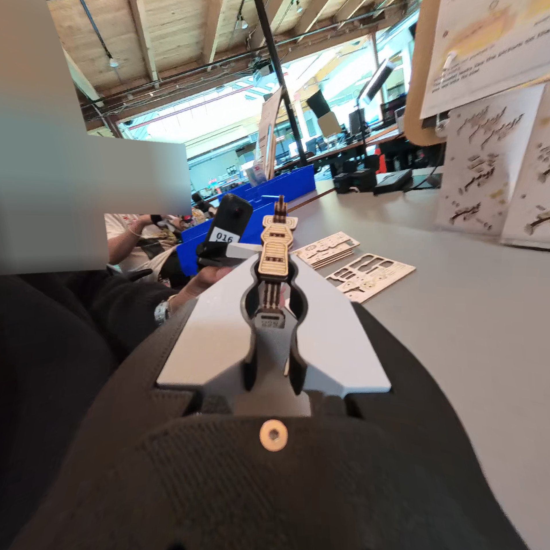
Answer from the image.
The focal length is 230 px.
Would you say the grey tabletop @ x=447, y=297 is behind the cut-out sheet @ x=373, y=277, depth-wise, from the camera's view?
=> no
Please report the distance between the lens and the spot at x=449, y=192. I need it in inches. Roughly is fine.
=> 13
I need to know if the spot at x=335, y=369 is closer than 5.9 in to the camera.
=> yes
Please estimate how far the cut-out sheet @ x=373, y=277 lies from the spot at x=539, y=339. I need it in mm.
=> 165
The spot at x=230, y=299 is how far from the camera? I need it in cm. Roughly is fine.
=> 9
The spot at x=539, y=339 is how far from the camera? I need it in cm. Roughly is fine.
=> 18
